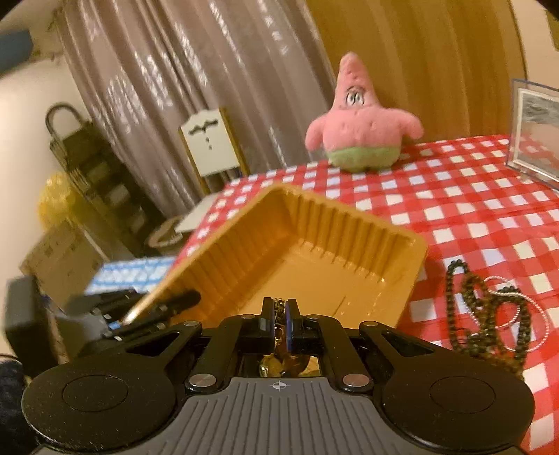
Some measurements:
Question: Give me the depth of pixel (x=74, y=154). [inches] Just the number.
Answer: 60.1

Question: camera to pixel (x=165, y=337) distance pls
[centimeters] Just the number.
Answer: 7.6

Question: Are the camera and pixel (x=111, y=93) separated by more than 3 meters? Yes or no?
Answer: No.

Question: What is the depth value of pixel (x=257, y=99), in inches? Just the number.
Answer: 53.3

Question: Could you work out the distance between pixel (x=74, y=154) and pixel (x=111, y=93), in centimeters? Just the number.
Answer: 56.4

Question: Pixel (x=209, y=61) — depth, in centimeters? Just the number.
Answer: 123.1

